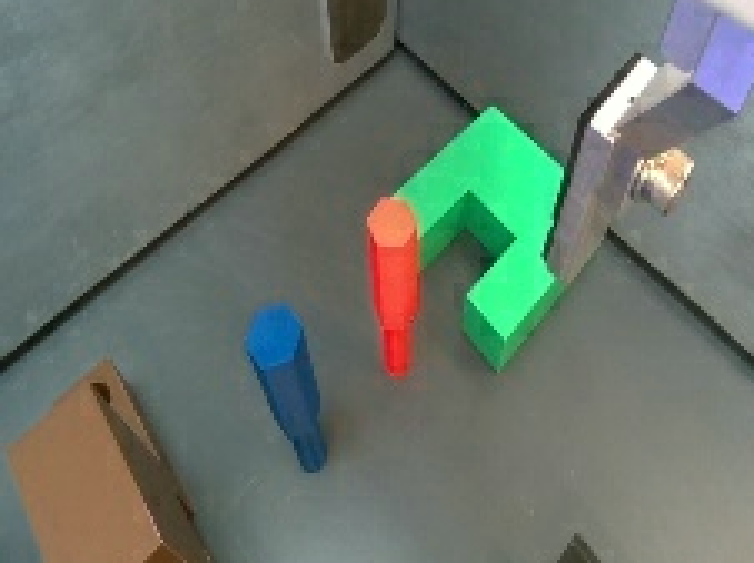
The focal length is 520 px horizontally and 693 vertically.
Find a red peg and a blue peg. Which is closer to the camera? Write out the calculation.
Red peg: at (398, 288), depth ≈ 24.3 cm
Blue peg: at (288, 388), depth ≈ 21.1 cm
Compare the depths: 21.1 < 24.3
Closer: blue peg
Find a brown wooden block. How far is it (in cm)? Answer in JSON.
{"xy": [118, 521], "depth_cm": 17.1}
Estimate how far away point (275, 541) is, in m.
0.263
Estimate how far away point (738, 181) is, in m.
0.308
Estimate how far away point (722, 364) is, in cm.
31.0
